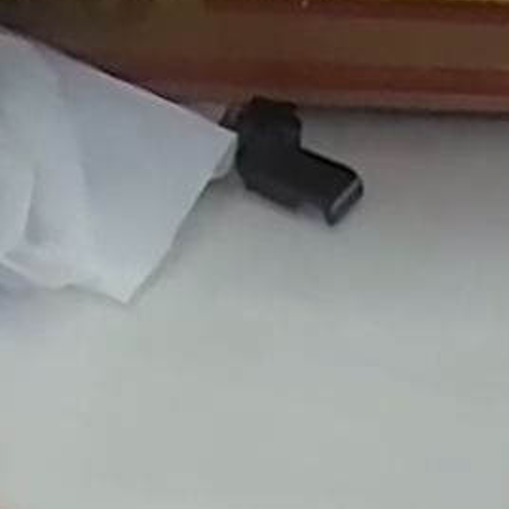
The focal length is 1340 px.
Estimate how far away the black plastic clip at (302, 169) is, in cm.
60.5
